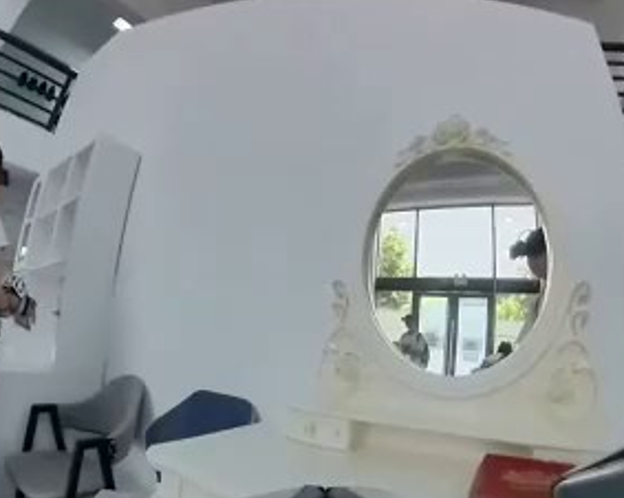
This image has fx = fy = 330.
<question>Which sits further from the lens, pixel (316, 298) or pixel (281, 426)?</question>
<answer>pixel (316, 298)</answer>
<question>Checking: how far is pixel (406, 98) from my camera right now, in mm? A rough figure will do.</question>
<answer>999</answer>
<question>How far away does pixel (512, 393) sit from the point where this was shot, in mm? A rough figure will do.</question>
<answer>608</answer>
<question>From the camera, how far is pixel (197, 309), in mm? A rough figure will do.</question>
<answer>1167</answer>
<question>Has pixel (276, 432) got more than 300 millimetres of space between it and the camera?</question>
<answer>Yes.</answer>
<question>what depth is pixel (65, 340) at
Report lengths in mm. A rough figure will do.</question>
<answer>1254</answer>
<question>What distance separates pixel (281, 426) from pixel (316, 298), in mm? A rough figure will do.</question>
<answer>373</answer>
